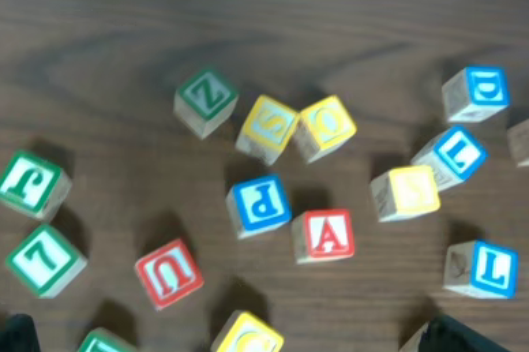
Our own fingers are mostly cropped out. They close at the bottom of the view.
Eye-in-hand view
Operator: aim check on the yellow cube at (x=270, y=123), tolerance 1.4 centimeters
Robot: no
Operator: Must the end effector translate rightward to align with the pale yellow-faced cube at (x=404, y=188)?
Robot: yes
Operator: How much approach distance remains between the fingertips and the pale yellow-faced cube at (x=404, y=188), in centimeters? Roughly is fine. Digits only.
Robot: 19
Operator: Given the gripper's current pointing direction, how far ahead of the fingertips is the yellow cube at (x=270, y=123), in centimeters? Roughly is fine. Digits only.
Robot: 20
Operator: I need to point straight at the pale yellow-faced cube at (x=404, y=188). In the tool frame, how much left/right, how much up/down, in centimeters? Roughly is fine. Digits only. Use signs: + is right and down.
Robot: (12, 6)
